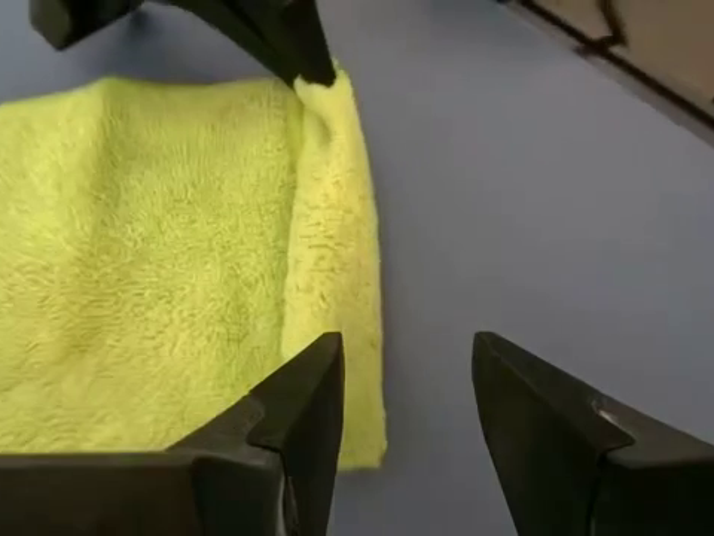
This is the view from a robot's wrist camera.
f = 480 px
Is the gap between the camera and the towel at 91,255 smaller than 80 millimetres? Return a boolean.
False
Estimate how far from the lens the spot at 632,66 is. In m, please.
0.209 metres.
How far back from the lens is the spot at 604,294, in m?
0.159 metres.
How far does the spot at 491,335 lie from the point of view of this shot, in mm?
103 millimetres.
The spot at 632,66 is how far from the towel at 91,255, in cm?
23.7 centimetres.
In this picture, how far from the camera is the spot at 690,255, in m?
0.164 metres.
